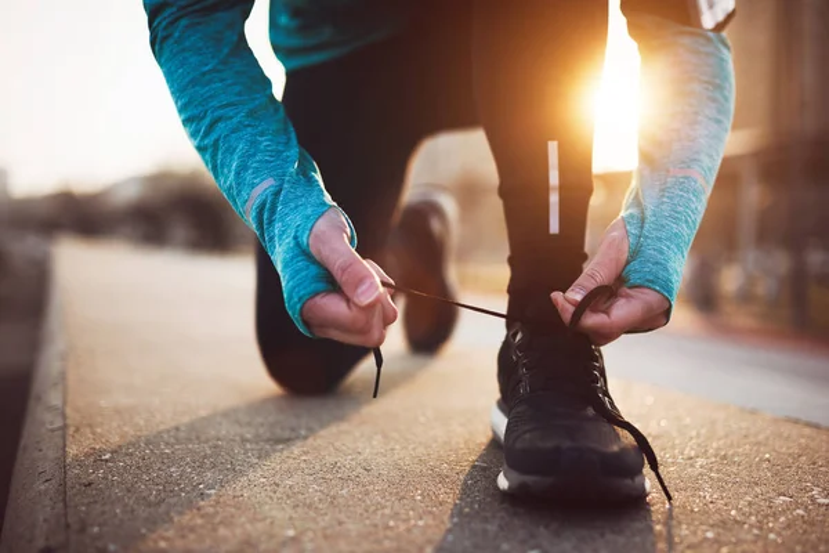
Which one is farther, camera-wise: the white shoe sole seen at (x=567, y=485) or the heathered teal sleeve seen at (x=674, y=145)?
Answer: the heathered teal sleeve
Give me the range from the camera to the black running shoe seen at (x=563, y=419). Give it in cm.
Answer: 66.2 cm
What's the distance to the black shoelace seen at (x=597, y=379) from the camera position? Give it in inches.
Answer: 28.0 in
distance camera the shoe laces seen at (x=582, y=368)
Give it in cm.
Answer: 70.9 cm
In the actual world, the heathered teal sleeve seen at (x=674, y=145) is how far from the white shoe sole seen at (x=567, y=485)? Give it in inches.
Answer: 11.8 in
